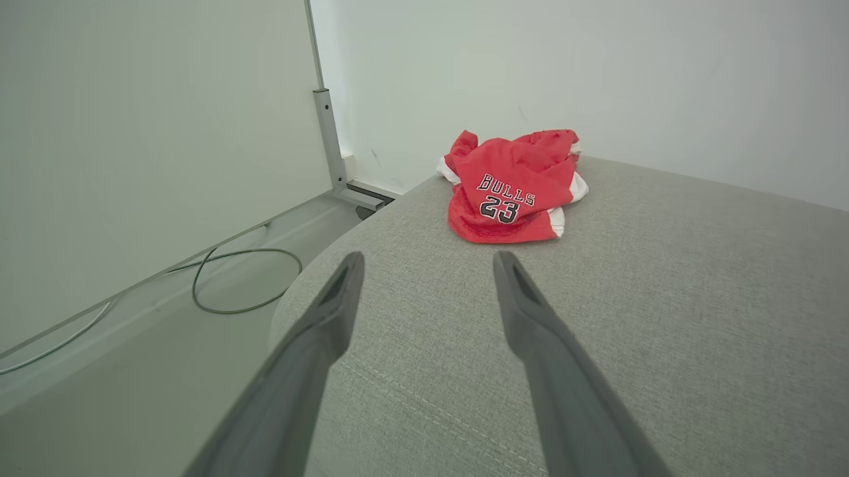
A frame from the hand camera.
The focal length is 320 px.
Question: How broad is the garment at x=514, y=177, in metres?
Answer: 0.157 m

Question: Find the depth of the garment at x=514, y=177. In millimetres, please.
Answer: 353 mm

